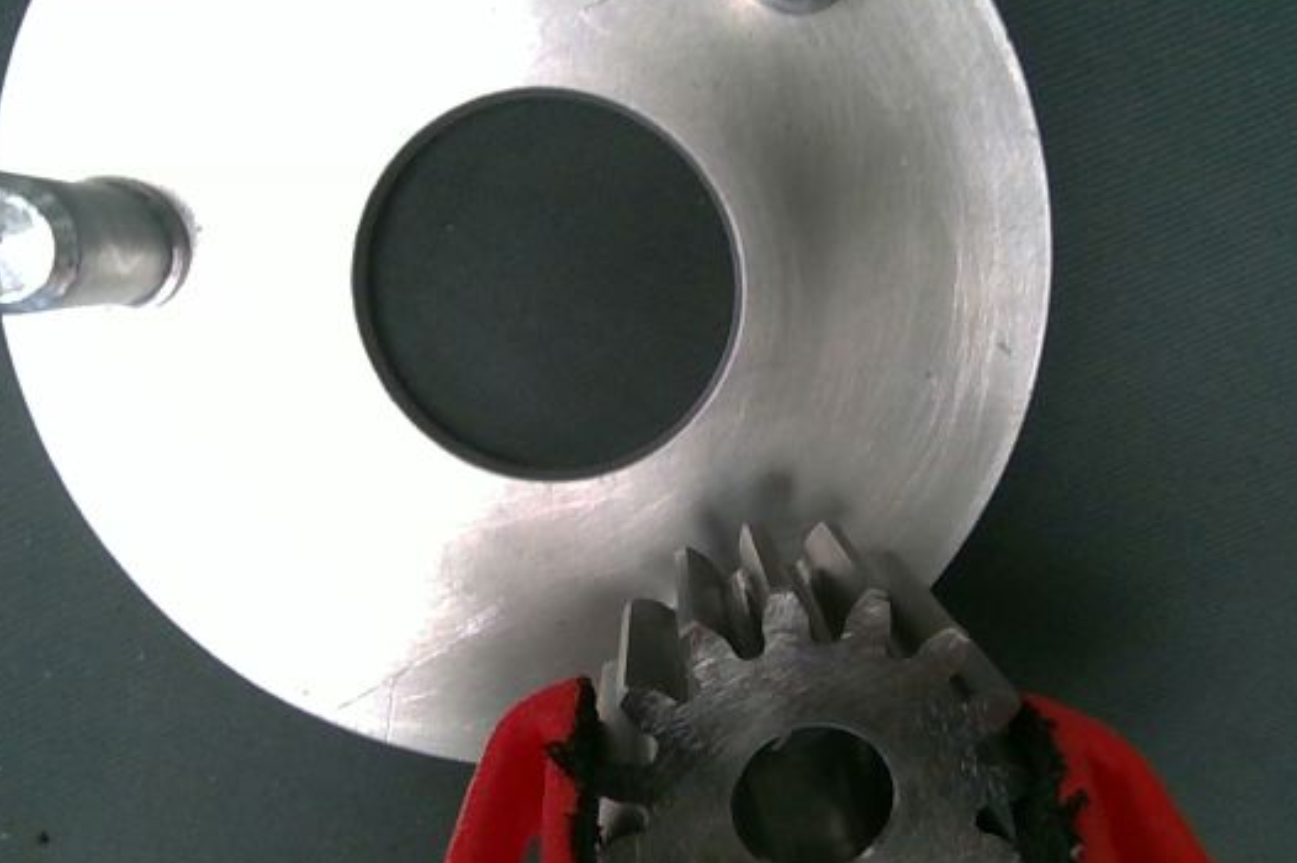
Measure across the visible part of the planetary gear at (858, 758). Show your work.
Physical span ≈ 3.5 cm
Endpoints: (618, 762), (1000, 756)
Span in pixels = sqrt((1000 - 618)^2 + (762 - 756)^2) = 382 px
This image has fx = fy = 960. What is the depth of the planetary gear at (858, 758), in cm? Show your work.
Distance = focal length * physical span / span in pixels = 960 * 3.5 / 382 = 8.8 cm
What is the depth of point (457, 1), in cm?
11.2
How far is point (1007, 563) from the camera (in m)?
0.145
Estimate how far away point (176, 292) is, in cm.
11.5
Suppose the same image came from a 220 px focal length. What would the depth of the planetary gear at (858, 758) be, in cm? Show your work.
Distance = focal length * physical span / span in pixels = 220 * 3.5 / 382 = 2.0 cm
